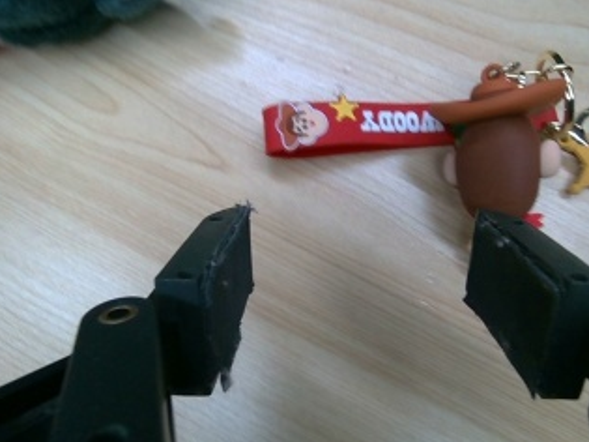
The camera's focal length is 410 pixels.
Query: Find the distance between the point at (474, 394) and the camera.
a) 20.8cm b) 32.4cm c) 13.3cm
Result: c)
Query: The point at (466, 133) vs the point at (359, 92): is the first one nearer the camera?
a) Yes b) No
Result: a)
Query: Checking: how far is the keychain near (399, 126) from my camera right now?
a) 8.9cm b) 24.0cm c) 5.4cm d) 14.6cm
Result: d)
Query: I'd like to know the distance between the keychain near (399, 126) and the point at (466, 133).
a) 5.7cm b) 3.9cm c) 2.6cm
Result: c)
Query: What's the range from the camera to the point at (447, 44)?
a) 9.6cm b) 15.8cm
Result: b)
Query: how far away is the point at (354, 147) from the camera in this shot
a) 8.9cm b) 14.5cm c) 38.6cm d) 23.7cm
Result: b)
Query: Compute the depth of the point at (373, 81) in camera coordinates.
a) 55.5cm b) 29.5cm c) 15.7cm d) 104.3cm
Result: c)
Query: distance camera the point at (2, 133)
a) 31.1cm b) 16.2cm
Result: b)
